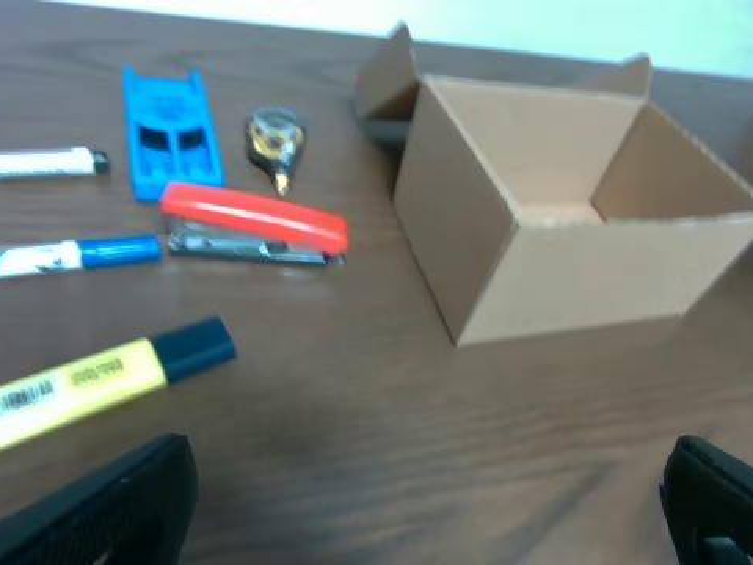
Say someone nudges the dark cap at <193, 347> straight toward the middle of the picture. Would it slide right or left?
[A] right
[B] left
[A] right

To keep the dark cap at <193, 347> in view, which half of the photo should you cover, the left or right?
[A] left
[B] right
[B] right

